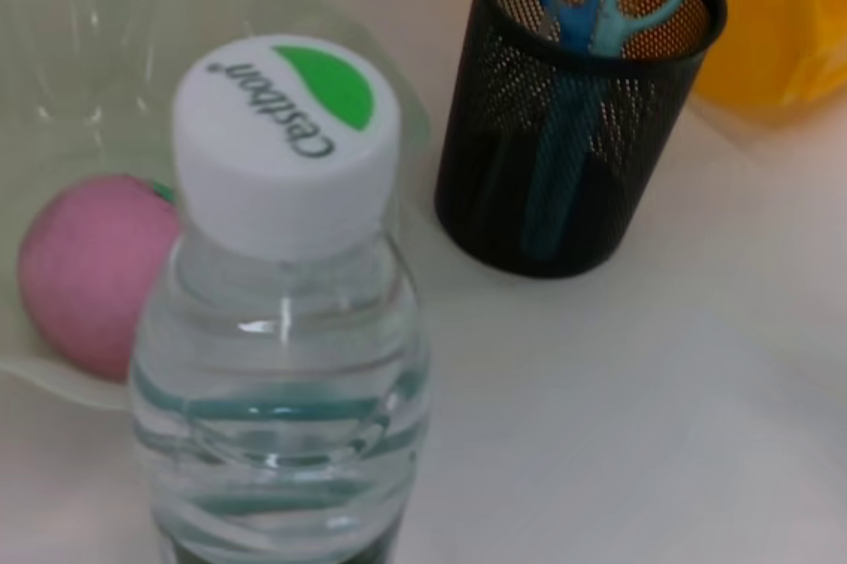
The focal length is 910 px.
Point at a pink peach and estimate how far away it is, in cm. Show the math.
Pixel: (87, 293)
Endpoints: (58, 351), (122, 174)
Size in the image = √((122 − 58)² + (351 − 174)²) = 188 px
Actual size ≈ 5.7 cm
Distance = focal length × actual size / size in the image = 910 × 5.7 / 188 = 27.6 cm
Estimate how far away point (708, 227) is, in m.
0.379
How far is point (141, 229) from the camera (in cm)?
26.8
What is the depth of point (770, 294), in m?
0.358
